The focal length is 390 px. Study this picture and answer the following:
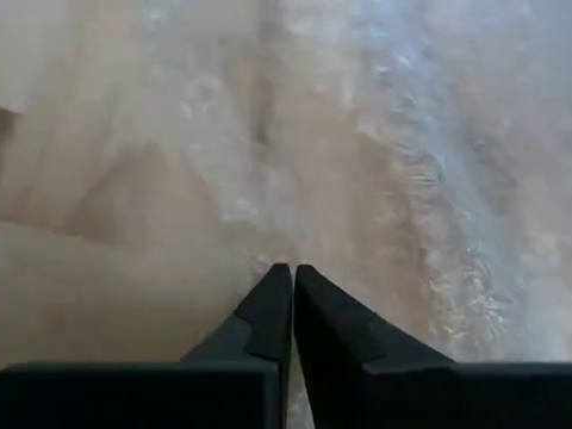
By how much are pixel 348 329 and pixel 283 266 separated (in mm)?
38

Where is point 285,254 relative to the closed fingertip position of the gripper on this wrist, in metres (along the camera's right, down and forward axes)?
(-0.003, -0.007, 0.014)

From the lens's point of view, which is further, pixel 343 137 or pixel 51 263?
pixel 343 137

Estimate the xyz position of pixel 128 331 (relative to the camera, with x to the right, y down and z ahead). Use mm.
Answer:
(-45, 33, 105)

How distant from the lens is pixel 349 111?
0.496 feet

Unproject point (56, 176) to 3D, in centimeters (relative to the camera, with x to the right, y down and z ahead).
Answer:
(-7.0, -1.2, 11.3)

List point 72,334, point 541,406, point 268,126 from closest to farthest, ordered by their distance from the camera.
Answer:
point 541,406 → point 72,334 → point 268,126

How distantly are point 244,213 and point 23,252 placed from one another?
6.6cm

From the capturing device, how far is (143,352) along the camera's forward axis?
104 mm

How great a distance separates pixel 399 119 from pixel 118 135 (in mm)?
106

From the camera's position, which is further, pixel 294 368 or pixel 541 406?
pixel 294 368

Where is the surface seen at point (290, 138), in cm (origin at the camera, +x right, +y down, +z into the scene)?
(0.1, -2.7, 14.0)

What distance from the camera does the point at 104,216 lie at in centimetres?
11.3

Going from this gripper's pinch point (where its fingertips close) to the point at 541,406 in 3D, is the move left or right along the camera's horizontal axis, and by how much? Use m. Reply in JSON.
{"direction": "right", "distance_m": 0.021}

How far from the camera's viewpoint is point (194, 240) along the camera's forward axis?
0.118 metres

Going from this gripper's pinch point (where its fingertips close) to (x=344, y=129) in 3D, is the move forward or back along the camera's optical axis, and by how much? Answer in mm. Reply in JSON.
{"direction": "forward", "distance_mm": 38}

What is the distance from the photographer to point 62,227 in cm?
10.9

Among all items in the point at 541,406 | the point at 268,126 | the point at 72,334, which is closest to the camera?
the point at 541,406

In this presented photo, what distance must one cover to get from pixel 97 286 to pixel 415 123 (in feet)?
0.427

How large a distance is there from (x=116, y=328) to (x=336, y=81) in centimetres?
11.9

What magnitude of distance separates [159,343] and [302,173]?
72 mm

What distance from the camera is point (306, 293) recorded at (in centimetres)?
8.6

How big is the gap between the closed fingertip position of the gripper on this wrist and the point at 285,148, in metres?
0.052

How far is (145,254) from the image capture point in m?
0.113

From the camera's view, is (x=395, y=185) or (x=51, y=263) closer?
(x=51, y=263)

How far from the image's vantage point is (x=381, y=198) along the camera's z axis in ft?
0.465

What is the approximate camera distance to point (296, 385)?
4.16 inches
